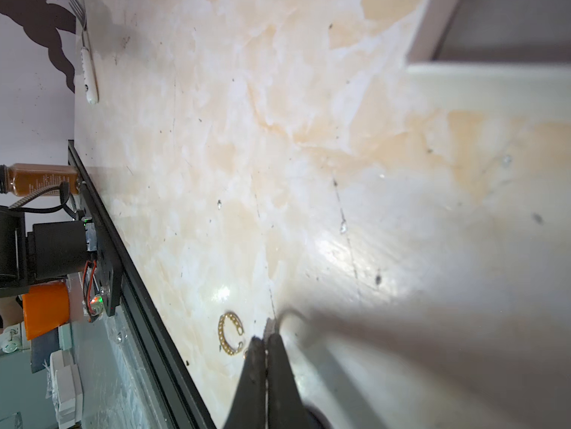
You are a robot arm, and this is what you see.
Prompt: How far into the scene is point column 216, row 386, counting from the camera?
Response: 15.1 centimeters or so.

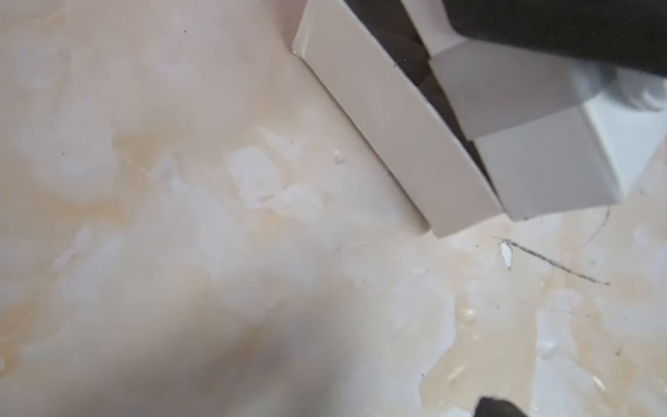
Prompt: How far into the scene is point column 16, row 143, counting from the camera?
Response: 12.1 centimeters or so.

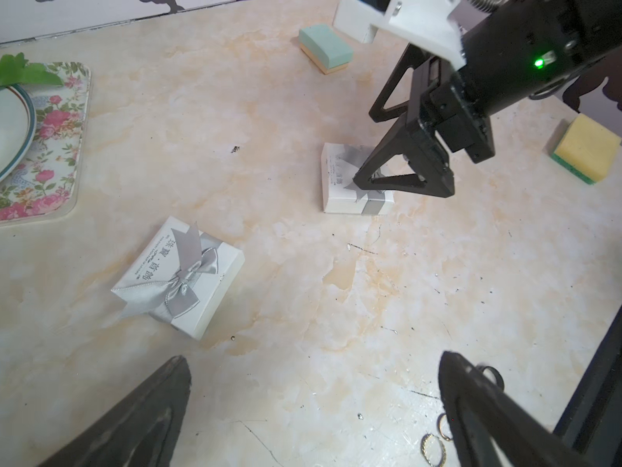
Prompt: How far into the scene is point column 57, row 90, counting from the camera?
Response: 31.7 centimeters or so.

